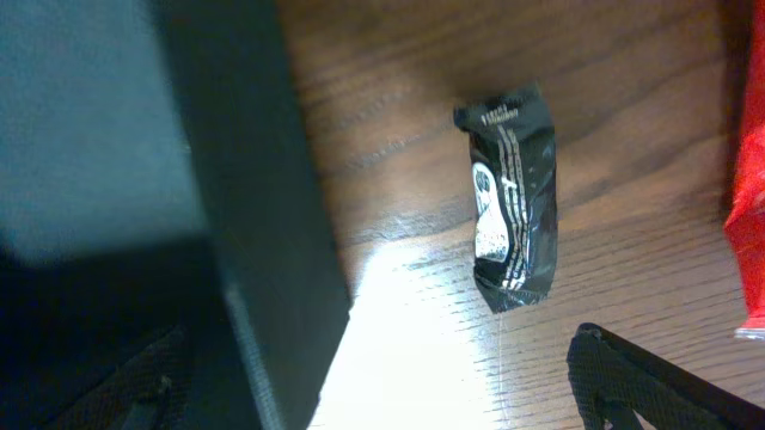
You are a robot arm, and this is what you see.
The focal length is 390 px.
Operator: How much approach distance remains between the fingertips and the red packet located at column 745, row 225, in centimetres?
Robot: about 4.7 cm
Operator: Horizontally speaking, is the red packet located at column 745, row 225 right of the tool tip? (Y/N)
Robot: Y
